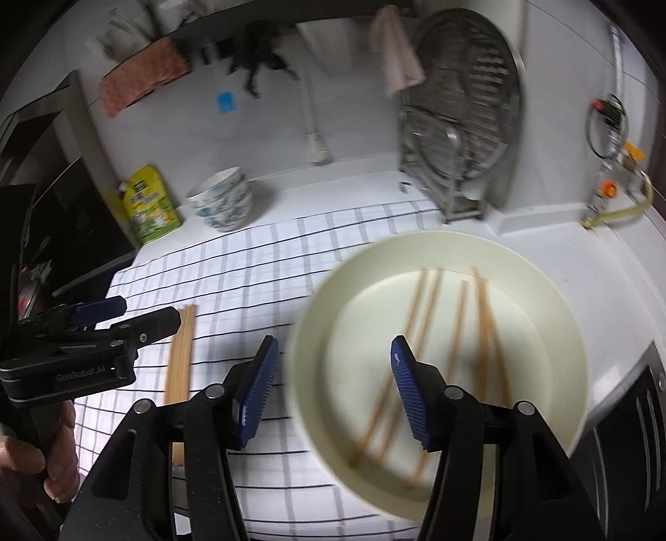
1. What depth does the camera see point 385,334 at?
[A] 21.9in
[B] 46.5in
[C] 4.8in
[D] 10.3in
[D]
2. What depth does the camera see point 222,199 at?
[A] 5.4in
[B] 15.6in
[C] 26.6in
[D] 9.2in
[B]
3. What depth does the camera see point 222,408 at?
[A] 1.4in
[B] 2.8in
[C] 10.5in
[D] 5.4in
[B]
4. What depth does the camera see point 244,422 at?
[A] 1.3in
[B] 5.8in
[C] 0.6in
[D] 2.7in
[D]
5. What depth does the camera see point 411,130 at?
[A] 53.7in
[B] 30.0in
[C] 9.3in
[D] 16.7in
[D]
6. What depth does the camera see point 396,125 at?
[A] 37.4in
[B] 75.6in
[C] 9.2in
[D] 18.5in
[D]
